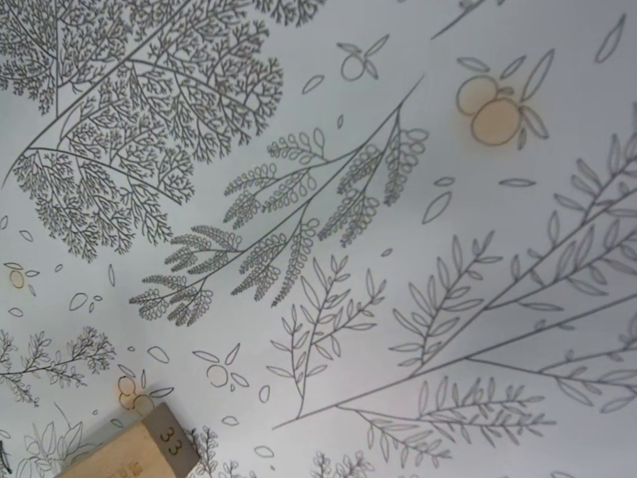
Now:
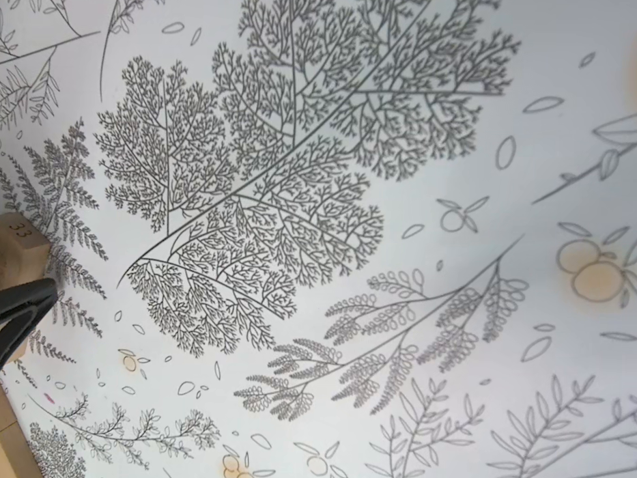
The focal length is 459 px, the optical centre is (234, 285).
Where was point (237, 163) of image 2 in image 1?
[131, 21]
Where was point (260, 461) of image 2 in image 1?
[157, 378]
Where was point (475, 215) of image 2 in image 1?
[375, 58]
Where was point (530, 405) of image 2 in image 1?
[431, 274]
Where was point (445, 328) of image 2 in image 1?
[346, 195]
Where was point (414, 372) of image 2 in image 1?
[315, 250]
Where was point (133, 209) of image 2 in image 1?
[19, 89]
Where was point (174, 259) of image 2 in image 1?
[64, 145]
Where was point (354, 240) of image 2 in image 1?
[253, 101]
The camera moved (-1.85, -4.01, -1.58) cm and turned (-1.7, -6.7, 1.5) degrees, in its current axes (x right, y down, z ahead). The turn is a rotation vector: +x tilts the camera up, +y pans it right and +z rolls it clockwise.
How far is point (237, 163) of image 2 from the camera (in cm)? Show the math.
Same point in image 1: (131, 21)
Lens distortion: small, but non-square pixels can throw off triangulation
Depth ≈ 15.7 cm
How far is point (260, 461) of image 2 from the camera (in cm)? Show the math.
Same point in image 1: (157, 378)
Lens distortion: small, but non-square pixels can throw off triangulation
Depth ≈ 18.9 cm
